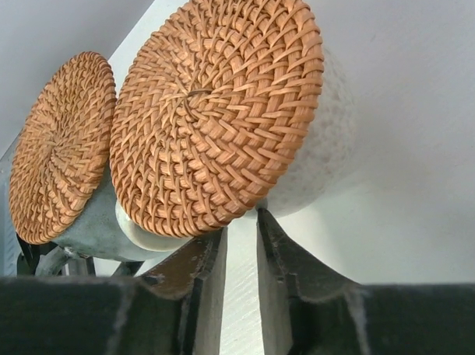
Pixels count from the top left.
> Depth reading at the woven coaster @ (x=60, y=156)? Answer in cm.
About 17.2 centimetres
> From the wrist camera, does the woven coaster @ (x=60, y=156) show up left or right of the gripper?
Left
